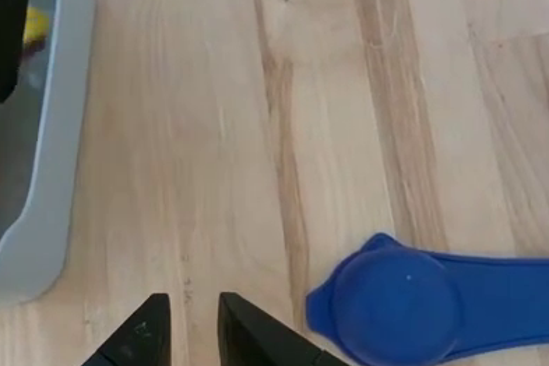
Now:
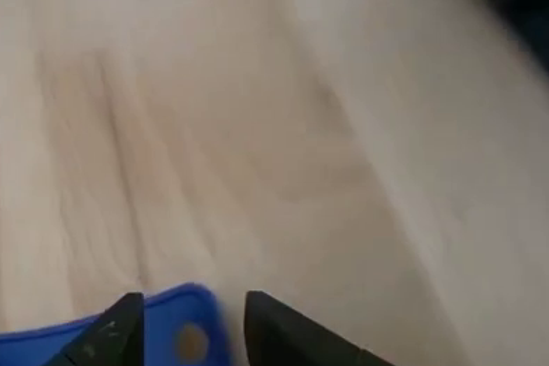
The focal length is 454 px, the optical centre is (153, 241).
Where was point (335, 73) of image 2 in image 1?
out of view
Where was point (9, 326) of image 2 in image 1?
[453, 251]
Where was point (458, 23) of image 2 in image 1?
out of view
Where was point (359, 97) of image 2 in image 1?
out of view
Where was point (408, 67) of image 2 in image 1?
out of view
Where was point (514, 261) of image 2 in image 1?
out of view
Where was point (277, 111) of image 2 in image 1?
out of view
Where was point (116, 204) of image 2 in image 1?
out of view
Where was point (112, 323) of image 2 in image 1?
on the gripper
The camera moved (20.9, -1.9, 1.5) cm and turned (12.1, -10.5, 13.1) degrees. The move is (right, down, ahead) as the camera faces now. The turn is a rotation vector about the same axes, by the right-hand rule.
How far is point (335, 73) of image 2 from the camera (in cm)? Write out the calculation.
In image 1: out of view, so can't triangulate
Estimated depth ≈ 13.3 cm
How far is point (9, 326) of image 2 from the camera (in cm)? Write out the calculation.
In image 1: (453, 251)
Lens distortion: small
Without the rotation = (453, 251) rotated by (-12.1, 10.5, -13.1) degrees = (600, 266)
Disparity in x = 600 - 9 = 591 px
Pixels from centre = 600 - 153 = 447 px
Depth = (focal length · move right - pixels from centre · move ahead) / disparity = (454 · 20.9 - 447 · 1.5) / 591 = (9488.6 - 670.5) / 591 = 8818.1 / 591 = 14.9 cm
